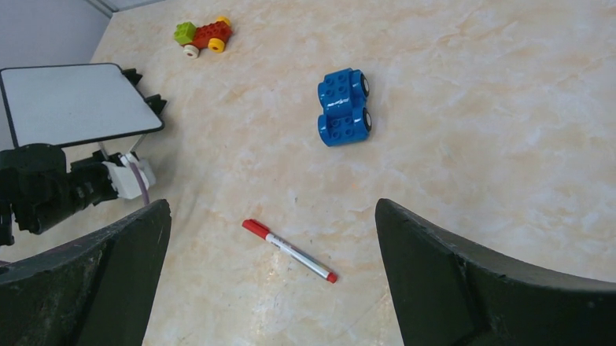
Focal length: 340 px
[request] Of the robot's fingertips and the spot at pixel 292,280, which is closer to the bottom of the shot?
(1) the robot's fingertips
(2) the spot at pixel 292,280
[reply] 2
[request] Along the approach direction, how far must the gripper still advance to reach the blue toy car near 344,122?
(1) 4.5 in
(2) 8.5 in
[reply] 2
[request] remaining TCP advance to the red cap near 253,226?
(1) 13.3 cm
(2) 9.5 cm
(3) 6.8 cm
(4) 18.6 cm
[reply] 1
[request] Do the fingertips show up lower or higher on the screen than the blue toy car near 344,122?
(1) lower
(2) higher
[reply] 1
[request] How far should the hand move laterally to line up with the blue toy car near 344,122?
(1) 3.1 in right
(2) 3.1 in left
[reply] 1
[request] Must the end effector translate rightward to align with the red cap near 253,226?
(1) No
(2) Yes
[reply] 1
